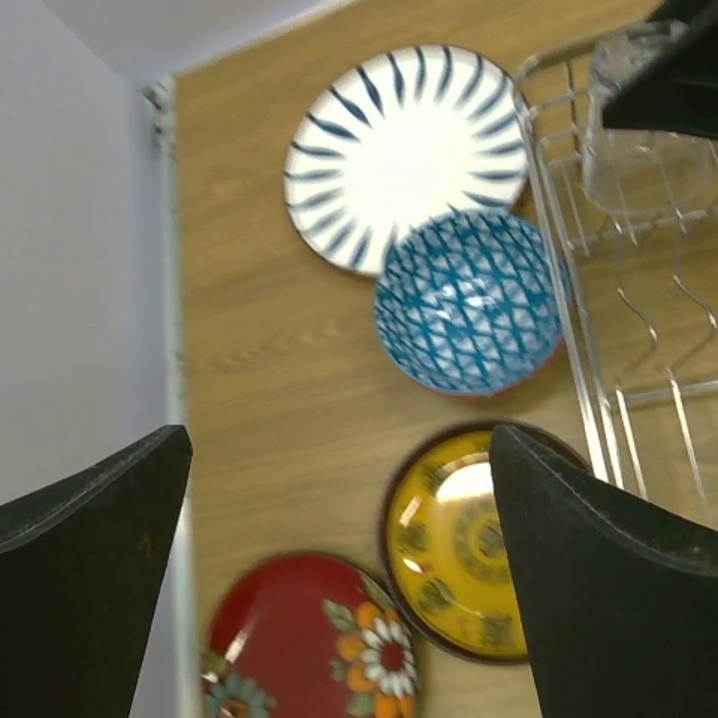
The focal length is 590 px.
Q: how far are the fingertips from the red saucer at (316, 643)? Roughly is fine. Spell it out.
thirty centimetres

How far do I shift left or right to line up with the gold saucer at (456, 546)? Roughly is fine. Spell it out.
right seven centimetres

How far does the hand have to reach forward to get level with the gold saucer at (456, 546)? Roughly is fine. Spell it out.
eight centimetres

